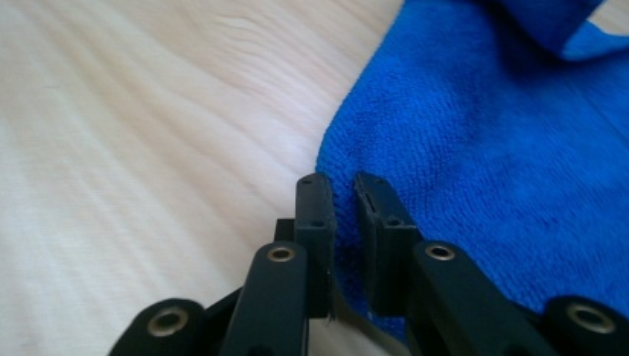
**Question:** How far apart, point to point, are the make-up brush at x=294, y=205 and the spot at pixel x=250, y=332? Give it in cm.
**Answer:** I can't see the make-up brush here.

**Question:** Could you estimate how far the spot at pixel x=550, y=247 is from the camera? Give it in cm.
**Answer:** 10.4 cm

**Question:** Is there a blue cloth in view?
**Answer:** yep

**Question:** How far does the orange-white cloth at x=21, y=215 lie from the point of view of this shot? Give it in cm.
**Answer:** There isn't an orange-white cloth in this view.

